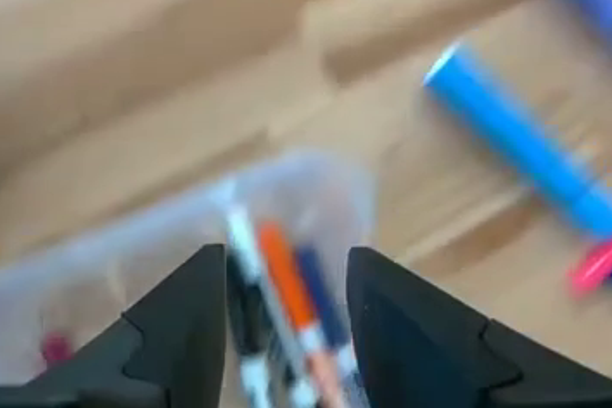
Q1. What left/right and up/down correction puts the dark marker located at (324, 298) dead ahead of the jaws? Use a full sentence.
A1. Aiming the tool tip at the dark marker located at (324, 298) without moving forward requires 25 mm to the right and 79 mm down.

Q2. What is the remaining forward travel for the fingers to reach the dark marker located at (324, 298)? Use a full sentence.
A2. The axial distance from the jaws to the dark marker located at (324, 298) is 118 mm.

